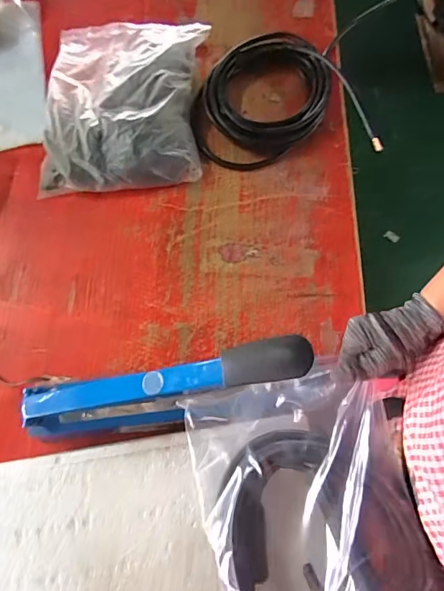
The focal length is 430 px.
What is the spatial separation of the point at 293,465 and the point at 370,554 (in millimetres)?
110

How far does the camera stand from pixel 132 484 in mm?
529

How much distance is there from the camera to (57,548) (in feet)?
1.654

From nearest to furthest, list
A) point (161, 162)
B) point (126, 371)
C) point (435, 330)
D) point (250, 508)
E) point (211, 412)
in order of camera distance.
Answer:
point (435, 330) < point (250, 508) < point (211, 412) < point (126, 371) < point (161, 162)

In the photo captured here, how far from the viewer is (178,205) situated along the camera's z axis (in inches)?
28.83

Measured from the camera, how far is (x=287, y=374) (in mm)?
407

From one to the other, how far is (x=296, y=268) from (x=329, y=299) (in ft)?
0.233

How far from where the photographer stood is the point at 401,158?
153.4cm

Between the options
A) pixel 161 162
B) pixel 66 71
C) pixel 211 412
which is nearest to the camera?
pixel 211 412

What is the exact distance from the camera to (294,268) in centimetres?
68.8

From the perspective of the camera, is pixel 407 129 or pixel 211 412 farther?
pixel 407 129

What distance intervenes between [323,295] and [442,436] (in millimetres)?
339

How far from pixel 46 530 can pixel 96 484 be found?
0.244 ft

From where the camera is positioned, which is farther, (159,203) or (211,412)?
(159,203)

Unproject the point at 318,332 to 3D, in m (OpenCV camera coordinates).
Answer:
(0.149, 0.056, 0.660)

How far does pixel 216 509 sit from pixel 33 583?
0.229m

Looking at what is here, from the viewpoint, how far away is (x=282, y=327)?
2.183ft

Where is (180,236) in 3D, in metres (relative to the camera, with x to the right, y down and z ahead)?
(-0.068, -0.098, 0.715)

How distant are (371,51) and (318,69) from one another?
3.220ft

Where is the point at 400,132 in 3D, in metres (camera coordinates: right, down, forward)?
(0.630, -0.571, 1.529)

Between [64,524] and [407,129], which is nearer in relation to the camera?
[64,524]

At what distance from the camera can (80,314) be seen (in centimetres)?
67.8

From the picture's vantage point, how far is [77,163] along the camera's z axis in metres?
0.712
